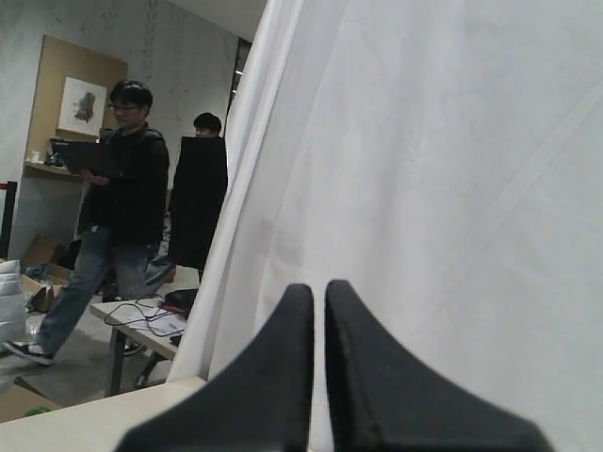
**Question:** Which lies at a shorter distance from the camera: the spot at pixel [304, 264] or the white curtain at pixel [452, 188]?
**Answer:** The white curtain at pixel [452, 188].

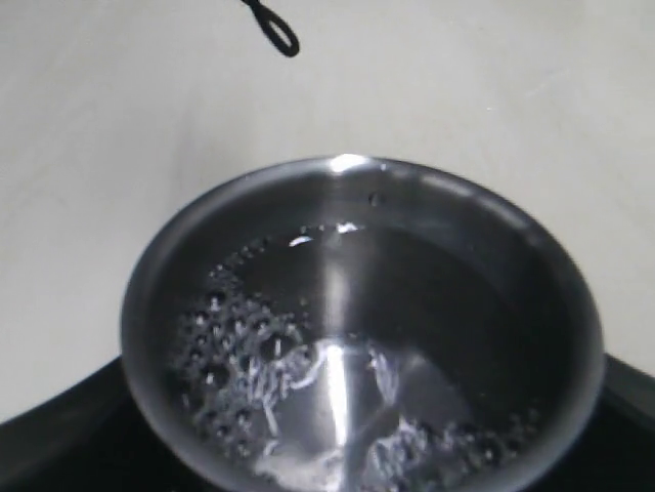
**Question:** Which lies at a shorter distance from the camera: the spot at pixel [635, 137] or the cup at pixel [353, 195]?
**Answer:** The cup at pixel [353, 195].

